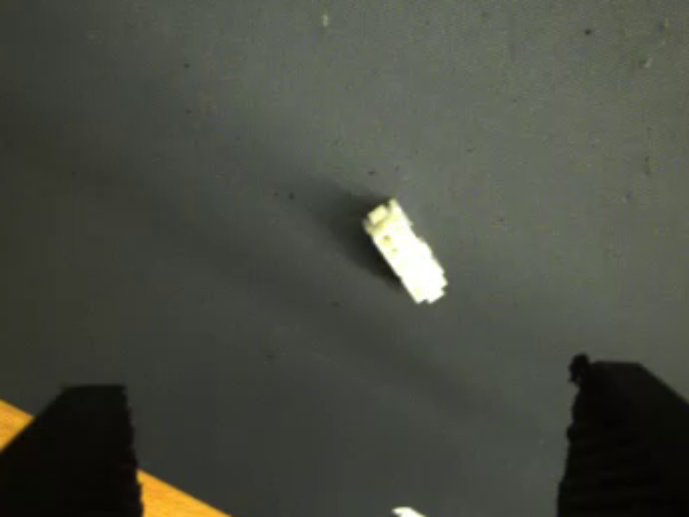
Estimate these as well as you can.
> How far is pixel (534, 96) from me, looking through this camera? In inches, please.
10.9in
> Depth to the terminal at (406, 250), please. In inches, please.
10.6in
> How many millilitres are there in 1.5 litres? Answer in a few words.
1500 millilitres
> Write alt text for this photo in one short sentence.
A small off-white plastic part lies on a dark grey surface between two black gripper fingers.
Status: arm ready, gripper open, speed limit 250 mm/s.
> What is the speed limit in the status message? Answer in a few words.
250 mm/s
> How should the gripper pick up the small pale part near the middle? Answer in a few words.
Gently, by its long sides
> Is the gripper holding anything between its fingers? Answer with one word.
No
